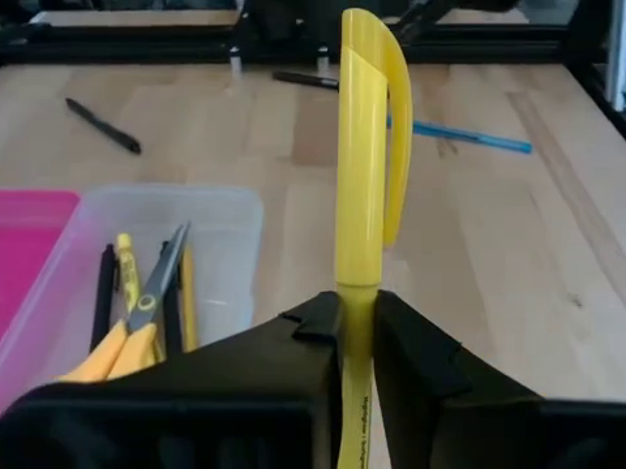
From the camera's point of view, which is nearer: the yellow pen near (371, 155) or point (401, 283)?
The nearer one is the yellow pen near (371, 155).
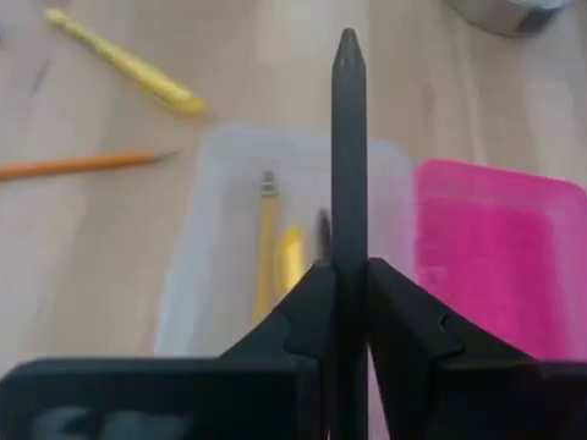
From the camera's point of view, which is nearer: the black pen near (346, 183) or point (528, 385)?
The nearer one is point (528, 385).
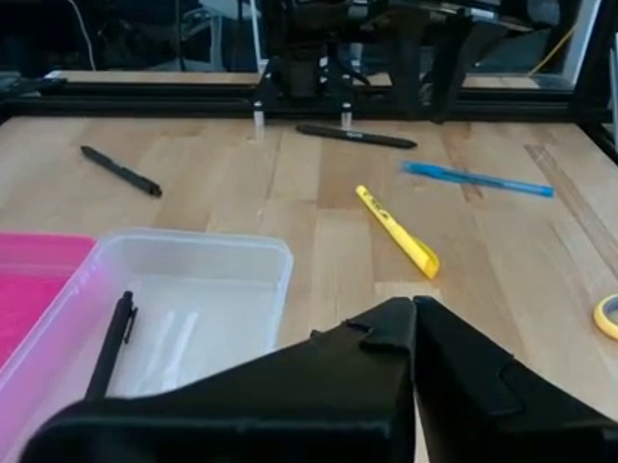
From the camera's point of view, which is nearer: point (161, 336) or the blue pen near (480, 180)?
The nearer one is point (161, 336).
